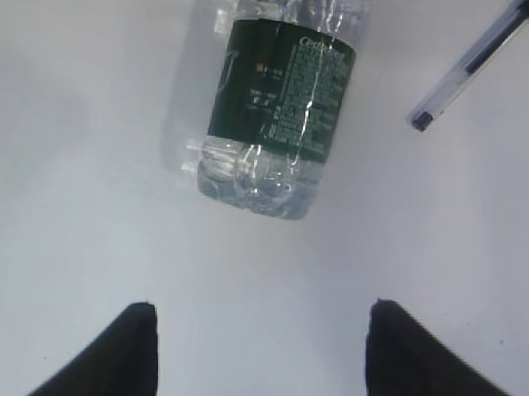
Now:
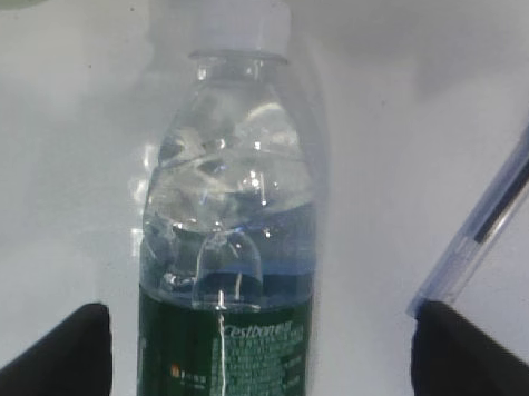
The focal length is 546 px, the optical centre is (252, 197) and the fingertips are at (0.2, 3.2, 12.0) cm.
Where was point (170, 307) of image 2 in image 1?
[266, 21]
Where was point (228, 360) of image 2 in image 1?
[300, 62]
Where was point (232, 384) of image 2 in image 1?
[299, 80]
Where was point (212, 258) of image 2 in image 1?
out of view
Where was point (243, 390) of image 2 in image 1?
[305, 87]
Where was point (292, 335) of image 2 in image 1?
[342, 66]
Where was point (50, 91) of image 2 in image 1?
out of view
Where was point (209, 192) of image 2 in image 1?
out of view
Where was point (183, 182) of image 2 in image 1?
out of view
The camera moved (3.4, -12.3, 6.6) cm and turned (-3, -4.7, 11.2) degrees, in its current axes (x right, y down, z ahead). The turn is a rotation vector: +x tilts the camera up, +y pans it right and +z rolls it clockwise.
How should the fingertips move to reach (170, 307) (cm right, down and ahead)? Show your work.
In image 1: (266, 21)
Lens distortion: small
Corrected for the turn = (266, 21) rotated by (3, 4.7, -11.2) degrees = (273, -15)
Shift in y = -15 - 307 = -322 px
Pixels from centre = -15 - 197 = -212 px
Depth = (focal length * move down - pixels from centre * move ahead) / shift = (546 * (-12.3) - (-212) * 6.6) / (-322) = (-6715.8 - (-1399.2)) / (-322) = -5316.6 / (-322) = 16.5 cm
Right of the camera = (x - centre x) * depth / focal length = (170 - 252) * 16.5 / 546 = -2.5 cm
Down from the camera = (y - centre y) * depth / focal length = (307 - 197) * 16.5 / 546 = 3.3 cm
From the fingertips = (right, down, depth) - fingertips = (-2.5, 3.3, 16.5) - (0.2, 3.2, 12.0) = (-2.7, 0.1, 4.5) cm
Between the fingers? no
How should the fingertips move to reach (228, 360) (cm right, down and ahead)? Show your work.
In image 1: (300, 62)
Lens distortion: small
Corrected for the turn = (300, 62) rotated by (3, 4.7, -11.2) degrees = (316, 19)
Shift in y = 19 - 360 = -341 px
Pixels from centre = 19 - 197 = -178 px
Depth = (focal length * move down - pixels from centre * move ahead) / shift = (546 * (-12.3) - (-178) * 6.6) / (-341) = (-6715.8 - (-1174.8)) / (-341) = -5541 / (-341) = 16.2 cm
Right of the camera = (x - centre x) * depth / focal length = (228 - 252) * 16.2 / 546 = -0.7 cm
Down from the camera = (y - centre y) * depth / focal length = (360 - 197) * 16.2 / 546 = 4.8 cm
From the fingertips = (right, down, depth) - fingertips = (-0.7, 4.8, 16.2) - (0.2, 3.2, 12.0) = (-0.9, 1.6, 4.2) cm
Between the fingers? no
